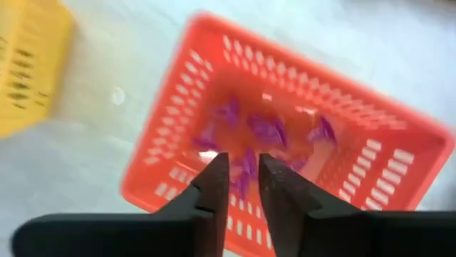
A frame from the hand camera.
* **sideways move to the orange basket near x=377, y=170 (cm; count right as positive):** 9.0
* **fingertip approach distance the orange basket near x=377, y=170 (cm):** 3.7
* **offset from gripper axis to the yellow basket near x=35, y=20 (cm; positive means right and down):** [-13.8, -6.9]
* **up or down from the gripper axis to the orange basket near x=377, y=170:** down
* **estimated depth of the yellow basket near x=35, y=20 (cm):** 15.3
